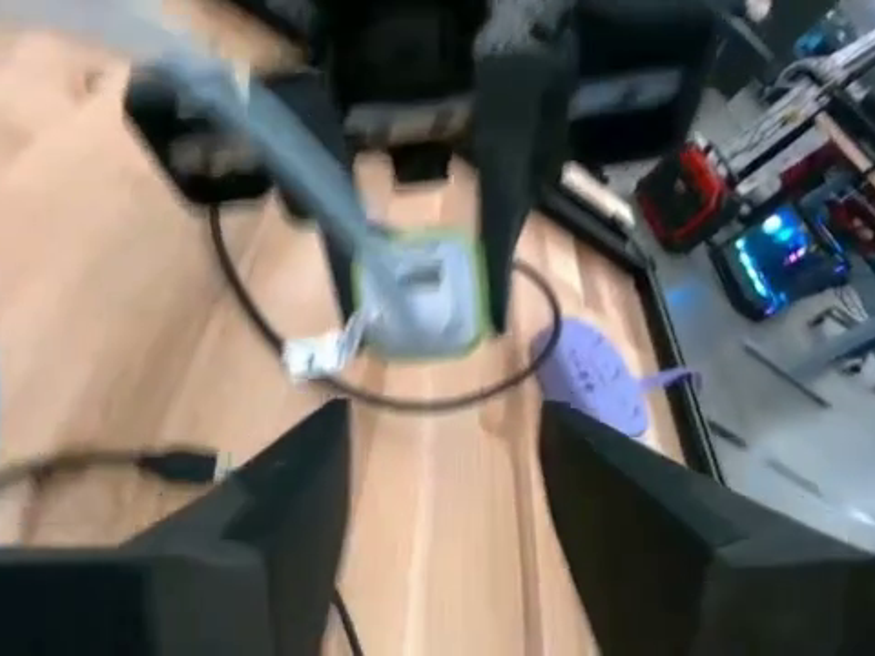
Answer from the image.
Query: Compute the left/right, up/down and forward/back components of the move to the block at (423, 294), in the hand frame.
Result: Left by 0.003 meters, then up by 0.013 meters, then forward by 0.040 meters
